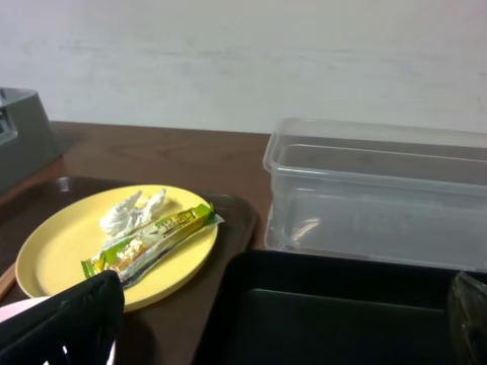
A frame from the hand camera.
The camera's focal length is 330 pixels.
Measured against the claw, the plate near (65,241) lies left.
Looking down the gripper's axis, the fingertips are behind the plate near (65,241) by 21 cm.
